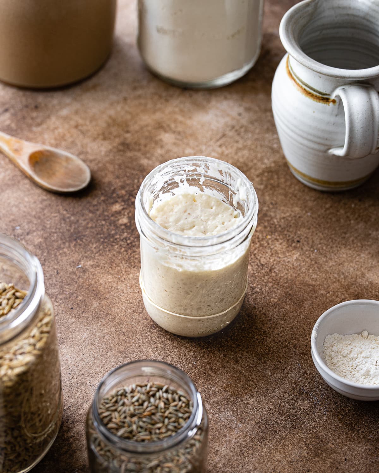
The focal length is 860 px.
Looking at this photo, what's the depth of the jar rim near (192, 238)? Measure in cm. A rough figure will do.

54 cm

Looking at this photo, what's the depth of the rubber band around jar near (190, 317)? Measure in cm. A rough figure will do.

60 cm

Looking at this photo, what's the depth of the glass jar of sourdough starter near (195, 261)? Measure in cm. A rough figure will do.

56 cm

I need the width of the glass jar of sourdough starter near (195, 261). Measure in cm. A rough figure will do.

7 cm

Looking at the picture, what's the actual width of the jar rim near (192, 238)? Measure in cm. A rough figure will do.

8 cm

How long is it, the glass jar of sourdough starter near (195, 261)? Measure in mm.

122 mm

